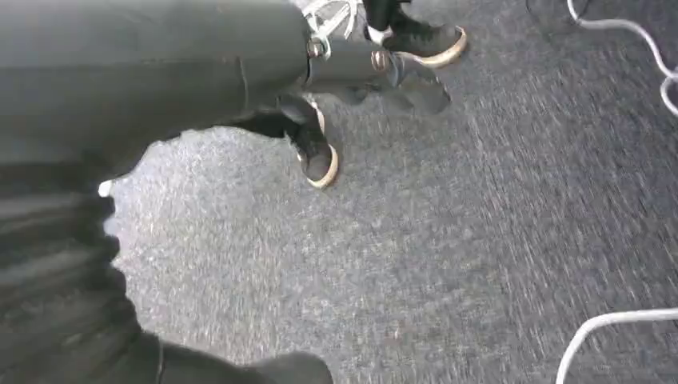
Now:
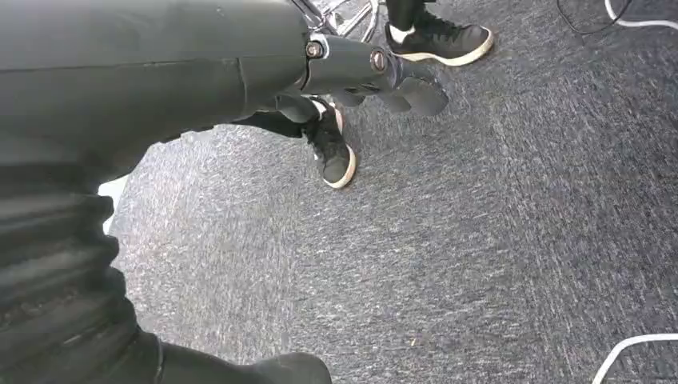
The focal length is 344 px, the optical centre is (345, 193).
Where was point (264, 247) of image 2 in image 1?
[250, 247]
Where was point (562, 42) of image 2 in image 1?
[530, 40]
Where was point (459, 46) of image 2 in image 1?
[434, 45]
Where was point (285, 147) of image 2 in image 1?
[268, 147]
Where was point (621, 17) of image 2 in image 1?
[583, 16]
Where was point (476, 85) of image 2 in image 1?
[451, 82]
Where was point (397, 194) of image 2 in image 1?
[378, 190]
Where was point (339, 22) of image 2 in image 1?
[319, 23]
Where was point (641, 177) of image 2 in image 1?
[603, 167]
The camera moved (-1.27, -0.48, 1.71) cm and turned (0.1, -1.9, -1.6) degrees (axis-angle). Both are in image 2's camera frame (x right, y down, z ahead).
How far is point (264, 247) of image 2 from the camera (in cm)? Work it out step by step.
Match in image 1: (250, 247)
Lens distortion: small
Corrected for the turn = (250, 247) rotated by (-0.1, 1.9, 1.6) degrees = (261, 245)
Shift in x = 261 - 264 = -3 px, too small to triangulate
Depth: about 84.4 cm
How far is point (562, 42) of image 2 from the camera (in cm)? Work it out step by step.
Match in image 1: (530, 40)
Lens distortion: small
Corrected for the turn = (530, 40) rotated by (-0.1, 1.9, 1.6) degrees = (549, 43)
Shift in x = 549 - 562 = -13 px
Pixels from centre = 549 - 345 = 204 px
Depth = (focal length * move right - pixels from centre * move ahead) / shift = (344 * (-1.27) - 204 * 1.71) / (-13) = (-436.88 - 348.84) / (-13) = -785.72 / (-13) = 60.4 cm
